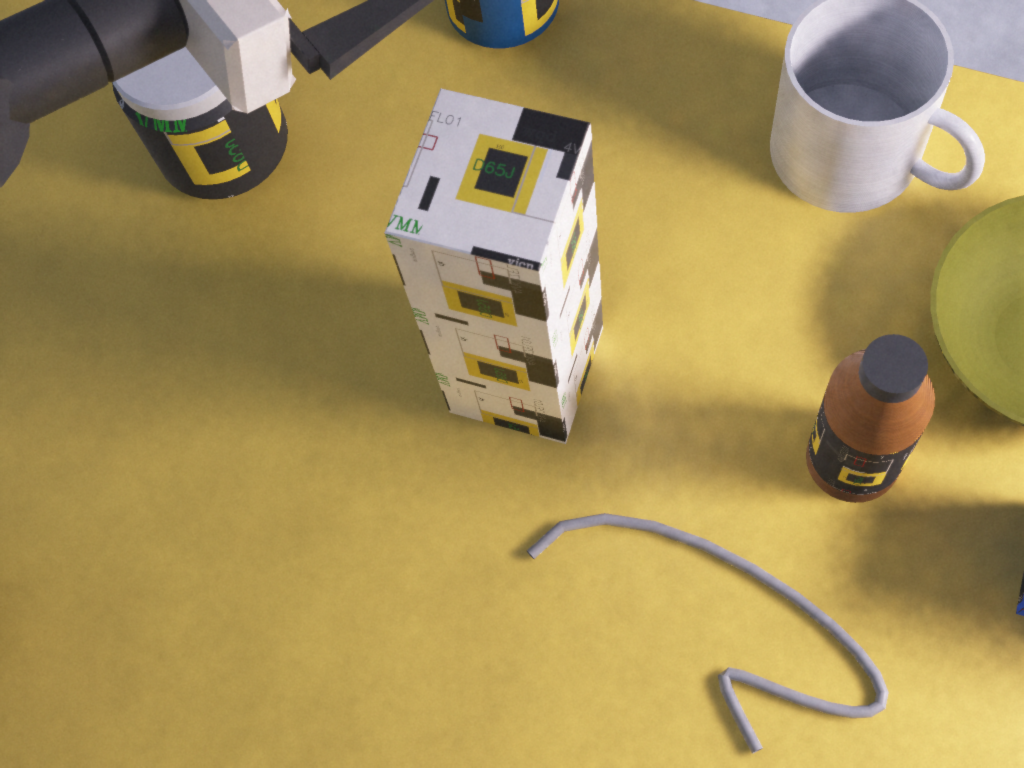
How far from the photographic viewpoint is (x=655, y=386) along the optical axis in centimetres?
80.7

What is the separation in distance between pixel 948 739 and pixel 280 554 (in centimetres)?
37.4

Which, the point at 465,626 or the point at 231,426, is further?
the point at 231,426

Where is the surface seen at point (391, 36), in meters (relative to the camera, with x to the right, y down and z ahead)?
(-0.079, -0.228, 0.913)

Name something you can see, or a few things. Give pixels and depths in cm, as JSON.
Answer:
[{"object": "box", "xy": [503, 260], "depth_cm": 59.4}]

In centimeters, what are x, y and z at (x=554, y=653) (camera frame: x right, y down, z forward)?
(2.3, 14.6, 75.5)

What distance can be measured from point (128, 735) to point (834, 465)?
1.338 ft

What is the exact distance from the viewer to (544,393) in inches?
28.73

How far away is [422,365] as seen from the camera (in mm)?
824

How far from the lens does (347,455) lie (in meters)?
0.81

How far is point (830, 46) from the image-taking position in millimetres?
826

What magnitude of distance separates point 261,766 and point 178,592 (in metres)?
0.11

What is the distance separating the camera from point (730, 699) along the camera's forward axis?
0.73m

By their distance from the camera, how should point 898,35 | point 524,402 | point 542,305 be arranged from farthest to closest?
1. point 898,35
2. point 524,402
3. point 542,305

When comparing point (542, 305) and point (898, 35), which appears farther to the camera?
point (898, 35)

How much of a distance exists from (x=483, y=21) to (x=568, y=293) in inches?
10.68

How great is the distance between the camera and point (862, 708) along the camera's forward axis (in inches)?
28.52

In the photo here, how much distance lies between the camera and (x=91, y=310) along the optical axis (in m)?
0.86
